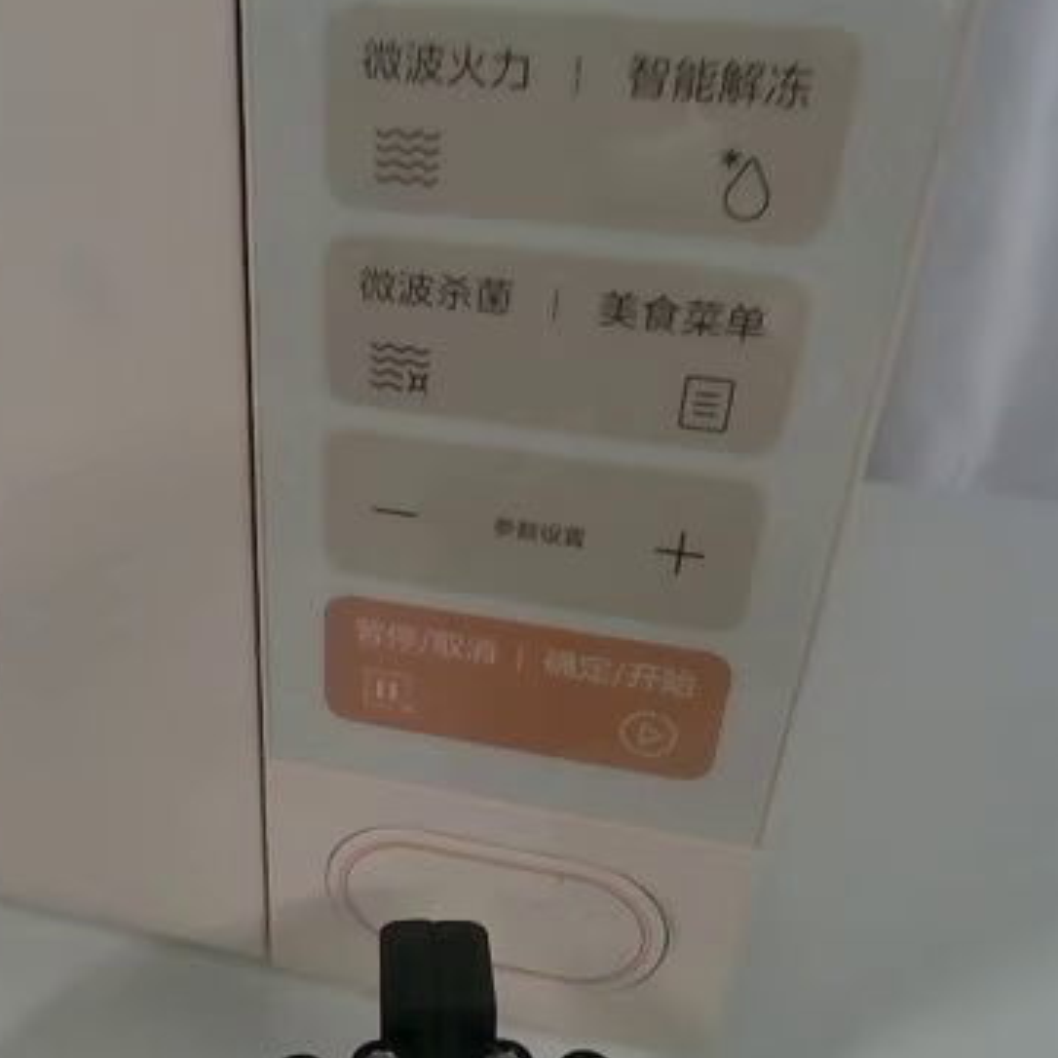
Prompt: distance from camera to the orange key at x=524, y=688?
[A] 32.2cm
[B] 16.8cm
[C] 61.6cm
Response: B

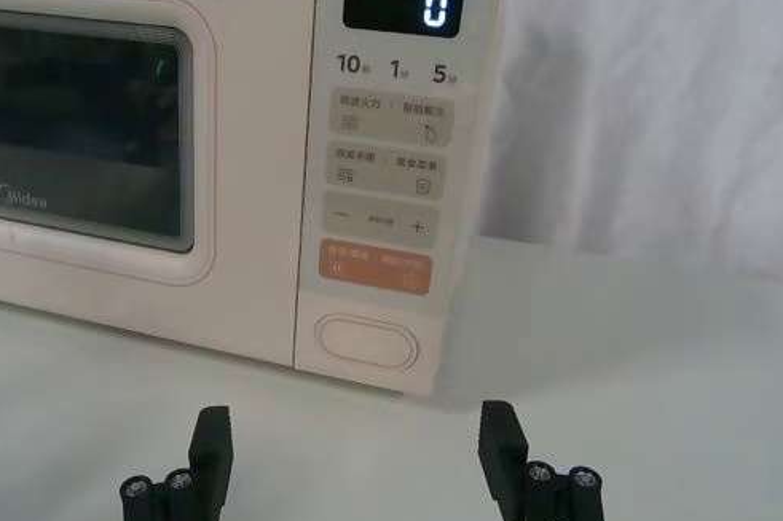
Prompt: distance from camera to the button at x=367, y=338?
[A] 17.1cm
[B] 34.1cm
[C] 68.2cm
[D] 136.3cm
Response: B

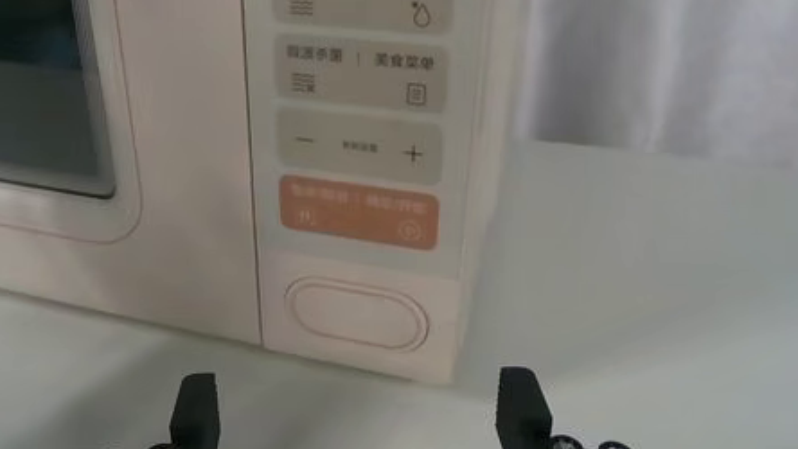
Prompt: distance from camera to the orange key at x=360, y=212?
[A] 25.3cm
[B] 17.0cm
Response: A

